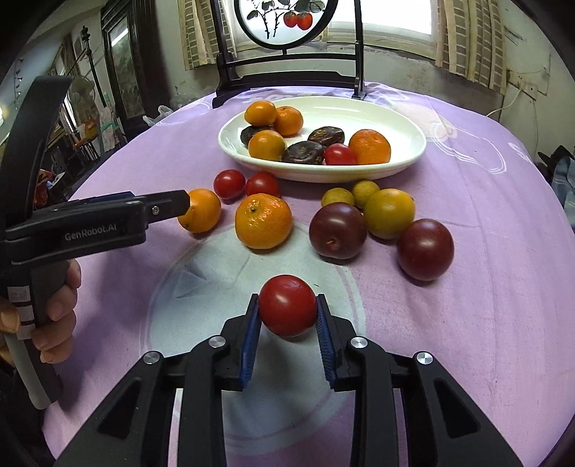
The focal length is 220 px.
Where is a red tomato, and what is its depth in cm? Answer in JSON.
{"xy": [288, 310], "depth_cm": 10.2}
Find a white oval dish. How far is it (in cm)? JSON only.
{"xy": [348, 114], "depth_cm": 29.6}
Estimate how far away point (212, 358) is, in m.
0.066
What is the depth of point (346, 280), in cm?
14.2
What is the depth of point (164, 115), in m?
0.924
